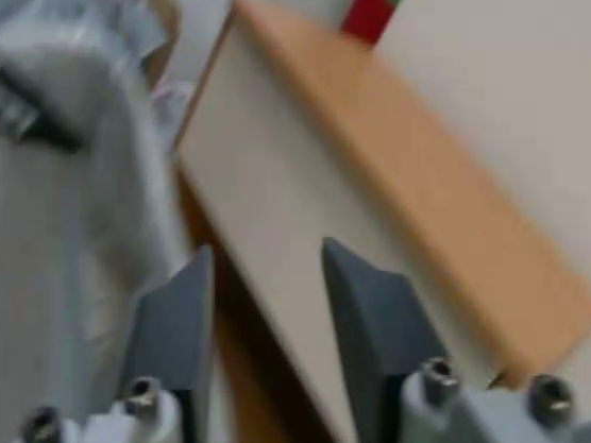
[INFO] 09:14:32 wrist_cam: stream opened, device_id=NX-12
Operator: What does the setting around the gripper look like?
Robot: It looks like an indoor spot with pale, flat surfaces and an orange-brown edge.
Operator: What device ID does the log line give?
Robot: NX-12
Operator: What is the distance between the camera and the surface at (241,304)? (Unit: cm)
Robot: 87.5 centimeters
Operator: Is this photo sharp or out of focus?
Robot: Out of focus
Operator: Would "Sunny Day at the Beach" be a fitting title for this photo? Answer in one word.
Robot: No
